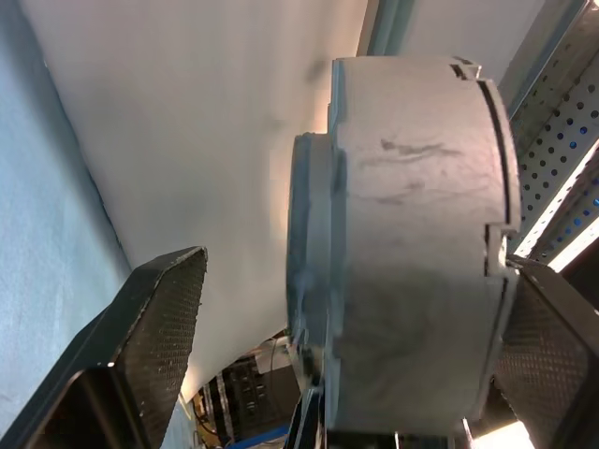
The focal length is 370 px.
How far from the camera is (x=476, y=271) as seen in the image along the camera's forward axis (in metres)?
0.07

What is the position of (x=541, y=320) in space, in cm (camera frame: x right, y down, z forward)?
(4.7, 1.8, 6.9)

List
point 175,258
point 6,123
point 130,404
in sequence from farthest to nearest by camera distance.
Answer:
point 6,123 → point 175,258 → point 130,404

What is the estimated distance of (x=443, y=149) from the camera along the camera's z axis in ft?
0.23

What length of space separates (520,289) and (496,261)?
1.3 centimetres

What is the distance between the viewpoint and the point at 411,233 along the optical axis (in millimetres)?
66

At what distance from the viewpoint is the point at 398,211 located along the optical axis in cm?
6.7

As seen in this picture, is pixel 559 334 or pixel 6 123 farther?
pixel 6 123

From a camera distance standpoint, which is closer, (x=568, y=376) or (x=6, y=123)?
(x=568, y=376)

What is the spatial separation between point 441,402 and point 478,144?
2.13 inches

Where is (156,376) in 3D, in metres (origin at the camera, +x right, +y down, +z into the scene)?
(-0.028, 0.029, 0.071)

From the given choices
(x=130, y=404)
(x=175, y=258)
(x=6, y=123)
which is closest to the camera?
(x=130, y=404)

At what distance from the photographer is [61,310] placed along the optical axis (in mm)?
337

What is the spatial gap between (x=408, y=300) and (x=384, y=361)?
14 millimetres

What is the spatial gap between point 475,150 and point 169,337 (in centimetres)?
7.4

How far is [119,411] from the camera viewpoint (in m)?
0.06

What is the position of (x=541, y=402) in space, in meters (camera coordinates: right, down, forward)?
(0.047, 0.034, 0.070)

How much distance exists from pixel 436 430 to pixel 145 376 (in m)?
0.06

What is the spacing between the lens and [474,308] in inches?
2.72

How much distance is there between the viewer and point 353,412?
7.6 cm

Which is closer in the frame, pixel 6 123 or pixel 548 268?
pixel 548 268

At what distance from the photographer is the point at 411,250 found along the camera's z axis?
0.07 meters

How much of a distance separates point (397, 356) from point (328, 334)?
0.046 ft
